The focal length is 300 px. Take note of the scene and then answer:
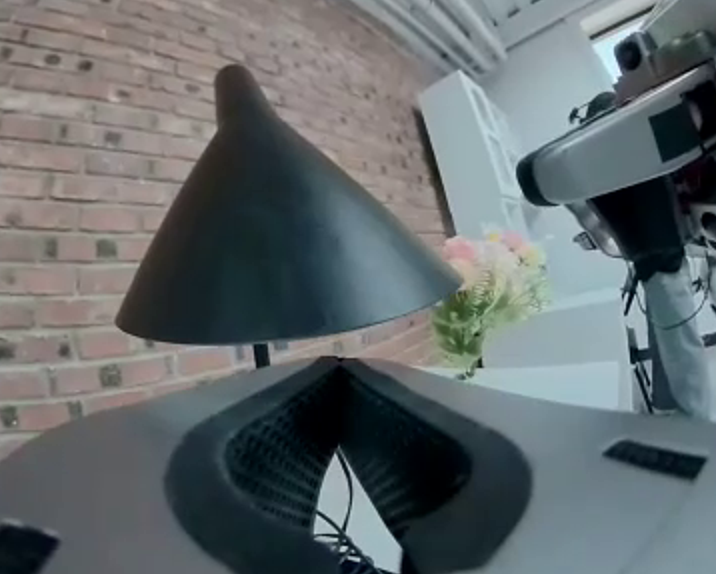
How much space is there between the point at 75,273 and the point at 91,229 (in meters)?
0.091

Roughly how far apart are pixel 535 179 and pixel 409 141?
158.5 centimetres

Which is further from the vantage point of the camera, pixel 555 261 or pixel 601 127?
pixel 555 261

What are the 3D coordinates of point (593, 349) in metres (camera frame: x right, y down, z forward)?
(1.029, 0.320, 1.206)

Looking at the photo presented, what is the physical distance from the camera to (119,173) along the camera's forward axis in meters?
0.488

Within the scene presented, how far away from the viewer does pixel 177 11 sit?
597mm

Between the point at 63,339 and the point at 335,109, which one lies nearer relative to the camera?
the point at 63,339

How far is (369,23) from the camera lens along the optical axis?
1.434 metres

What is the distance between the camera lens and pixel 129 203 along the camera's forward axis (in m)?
0.502

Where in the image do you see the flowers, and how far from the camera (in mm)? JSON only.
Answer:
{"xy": [491, 285], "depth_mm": 339}

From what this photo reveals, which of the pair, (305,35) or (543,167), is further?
(305,35)

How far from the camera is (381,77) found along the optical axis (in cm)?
147.1

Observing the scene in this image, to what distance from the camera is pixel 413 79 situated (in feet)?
6.028

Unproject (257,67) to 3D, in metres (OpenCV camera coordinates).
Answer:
(-0.346, -0.748, 0.818)

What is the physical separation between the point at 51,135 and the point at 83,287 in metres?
0.326

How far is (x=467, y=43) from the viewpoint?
1.740 m

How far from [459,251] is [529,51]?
2776 millimetres

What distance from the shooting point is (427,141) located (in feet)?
5.514
